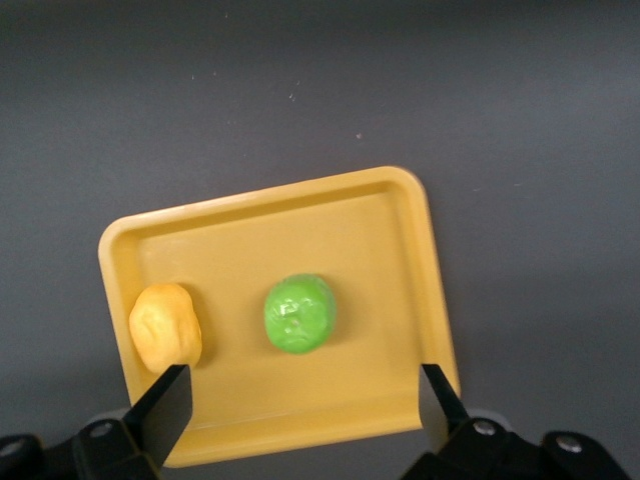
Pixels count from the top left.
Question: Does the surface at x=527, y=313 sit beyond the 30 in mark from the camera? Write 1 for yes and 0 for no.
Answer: 0

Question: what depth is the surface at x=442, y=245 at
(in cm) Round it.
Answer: about 41 cm

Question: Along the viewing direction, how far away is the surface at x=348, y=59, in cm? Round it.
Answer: about 40 cm

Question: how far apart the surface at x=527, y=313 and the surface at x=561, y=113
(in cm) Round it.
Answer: about 21 cm

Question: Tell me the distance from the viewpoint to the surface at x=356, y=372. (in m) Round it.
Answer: about 0.42 m

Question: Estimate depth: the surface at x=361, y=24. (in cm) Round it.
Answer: about 40 cm

